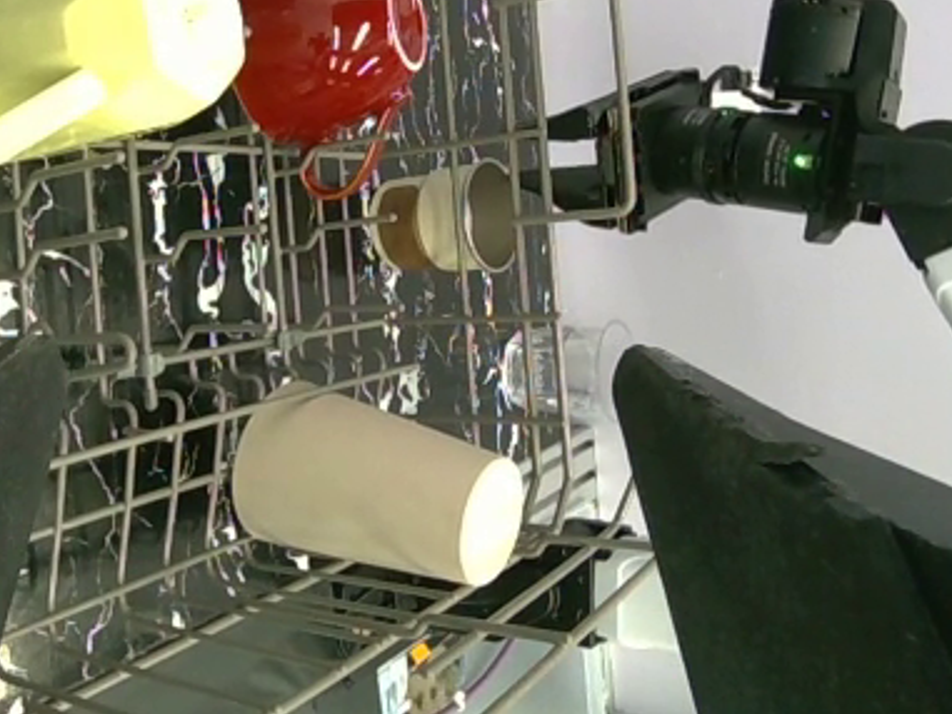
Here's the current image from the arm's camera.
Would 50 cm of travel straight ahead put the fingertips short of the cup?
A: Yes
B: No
B
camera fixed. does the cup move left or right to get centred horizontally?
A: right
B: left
A
